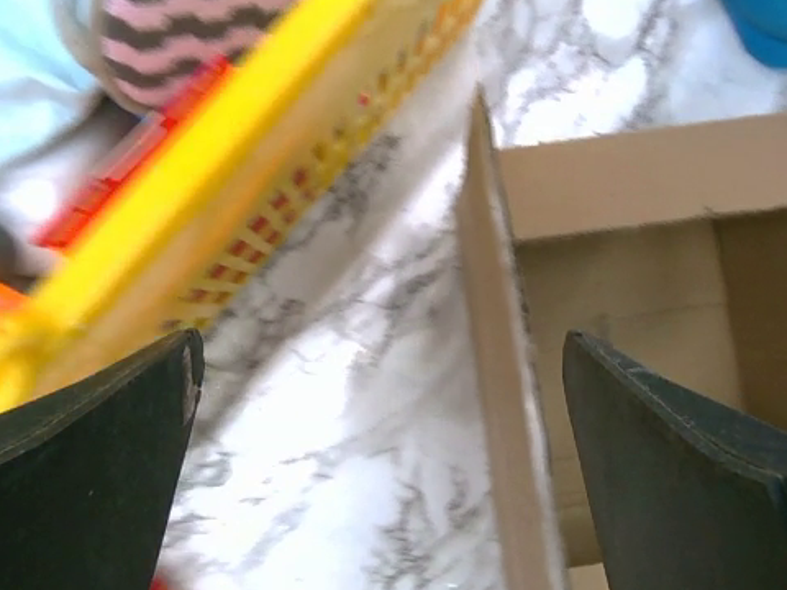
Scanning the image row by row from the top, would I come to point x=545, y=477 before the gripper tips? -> No.
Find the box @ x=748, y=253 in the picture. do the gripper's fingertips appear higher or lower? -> Lower.
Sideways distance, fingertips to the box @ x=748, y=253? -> 19.8 cm to the right.
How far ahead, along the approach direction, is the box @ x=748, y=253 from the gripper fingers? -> 15.4 cm.
